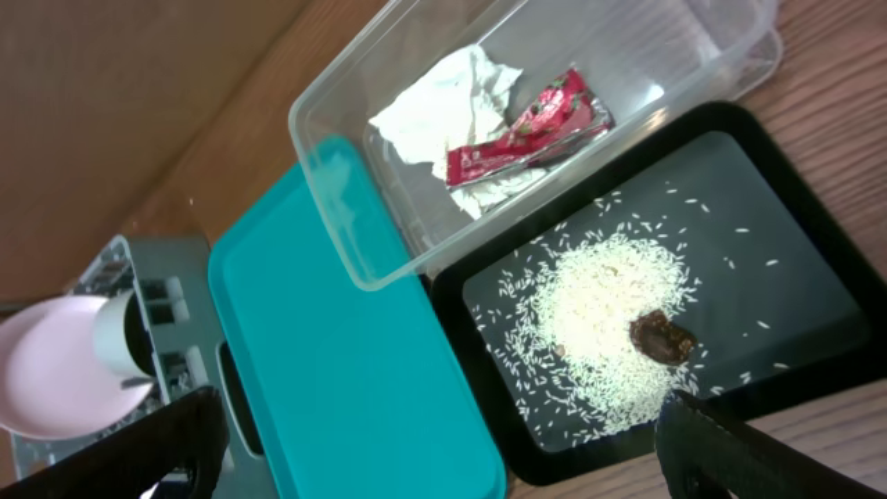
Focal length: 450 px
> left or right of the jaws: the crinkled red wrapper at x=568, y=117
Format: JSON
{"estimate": "right"}
